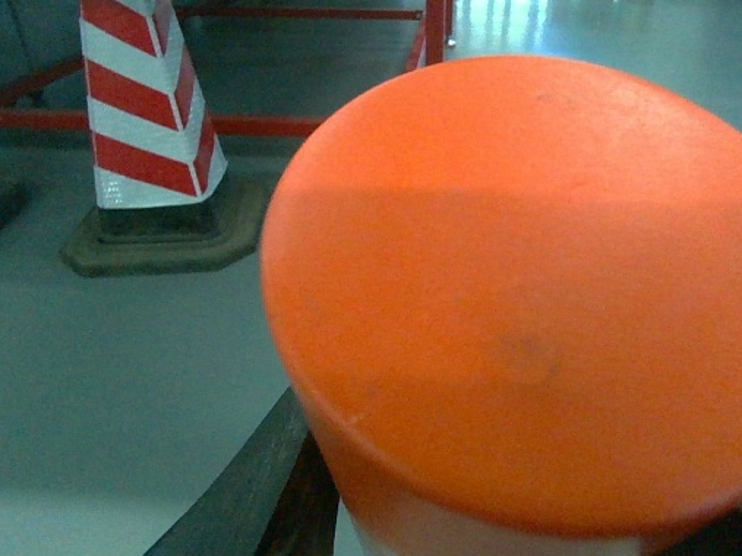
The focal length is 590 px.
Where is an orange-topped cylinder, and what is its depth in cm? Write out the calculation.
Location: (556, 302)
Opposite edges: (447, 63), (663, 545)
Size in pixels = sqrt((663 - 447)^2 + (545 - 63)^2) = 528 px
Physical size ≈ 6.2 cm
Depth = focal length * physical size / size in pixels = 590 * 6.2 / 528 = 6.9 cm
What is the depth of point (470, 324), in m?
0.069
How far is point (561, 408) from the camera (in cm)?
6.4
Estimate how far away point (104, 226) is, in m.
1.129
